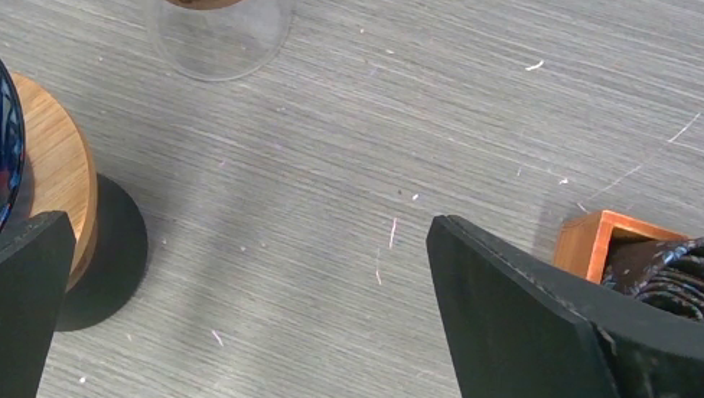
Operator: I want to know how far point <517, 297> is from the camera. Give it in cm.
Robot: 10.8
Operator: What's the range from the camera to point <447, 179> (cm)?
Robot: 37.6
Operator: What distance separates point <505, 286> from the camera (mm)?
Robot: 112
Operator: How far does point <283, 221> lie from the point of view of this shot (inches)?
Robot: 14.2
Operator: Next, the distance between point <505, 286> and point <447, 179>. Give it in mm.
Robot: 266
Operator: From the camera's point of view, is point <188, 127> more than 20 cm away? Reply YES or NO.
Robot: YES.
